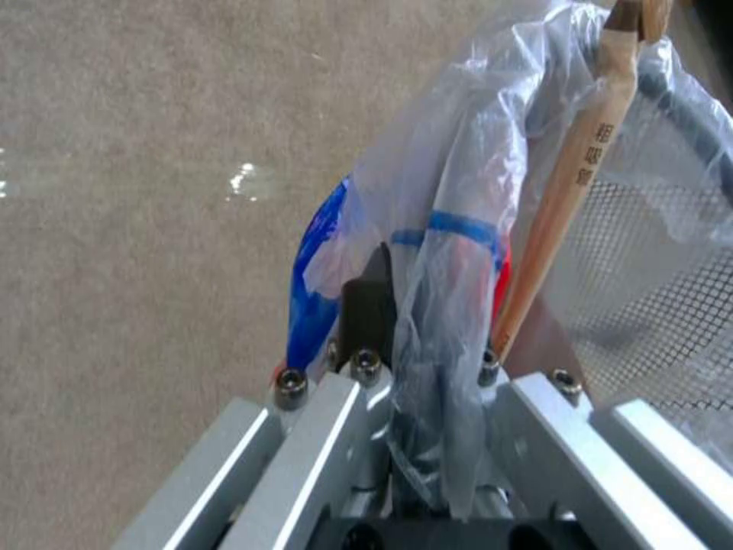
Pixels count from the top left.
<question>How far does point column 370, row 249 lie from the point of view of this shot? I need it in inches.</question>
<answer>That's 5.1 in.</answer>
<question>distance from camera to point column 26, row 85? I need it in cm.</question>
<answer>The camera is 42.0 cm from point column 26, row 85.</answer>
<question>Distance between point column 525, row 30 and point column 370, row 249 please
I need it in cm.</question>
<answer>Approximately 6.7 cm.</answer>
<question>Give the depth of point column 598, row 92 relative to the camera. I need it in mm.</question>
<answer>Somewhere near 113 mm.</answer>
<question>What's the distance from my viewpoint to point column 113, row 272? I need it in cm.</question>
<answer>Maybe 41.5 cm.</answer>
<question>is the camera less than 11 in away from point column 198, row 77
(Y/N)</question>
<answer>N</answer>
